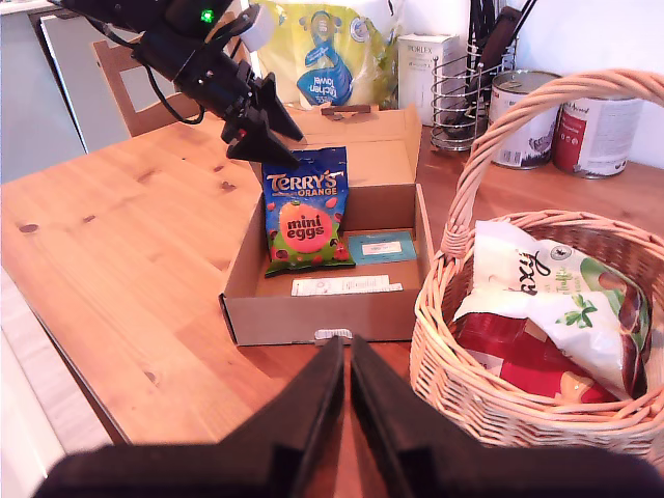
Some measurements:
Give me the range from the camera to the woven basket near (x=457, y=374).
~26.9 cm
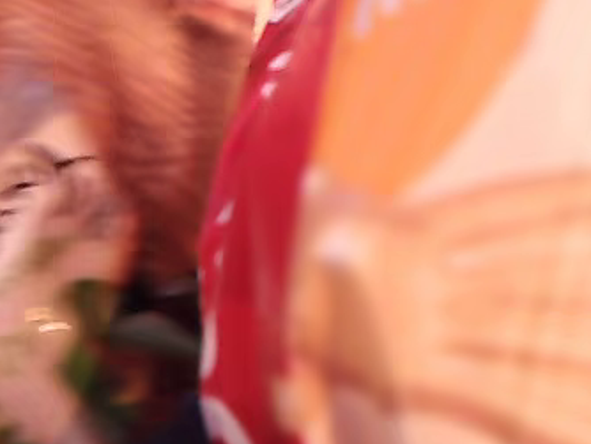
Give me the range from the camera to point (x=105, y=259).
~20.1 cm
